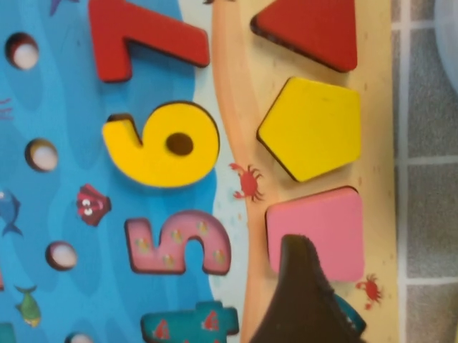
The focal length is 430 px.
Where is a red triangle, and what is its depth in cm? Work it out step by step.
Pixel: (312, 29)
Edge pixels: (261, 36), (356, 36)
Size in the image = 356 − 261 = 95 px
Physical size ≈ 3.0 cm
Depth = focal length × physical size ÷ size in the image = 430 × 3.0 ÷ 95 = 13.6 cm
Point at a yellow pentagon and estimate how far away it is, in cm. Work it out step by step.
Pixel: (312, 128)
Edge pixels: (300, 182), (322, 82)
Size in the image = √((322 − 300)² + (182 − 82)²) = 102 px
Physical size ≈ 3.4 cm
Depth = focal length × physical size ÷ size in the image = 430 × 3.4 ÷ 102 = 14.3 cm
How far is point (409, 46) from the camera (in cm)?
15.0
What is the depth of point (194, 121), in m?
0.15
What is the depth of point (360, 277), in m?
0.16
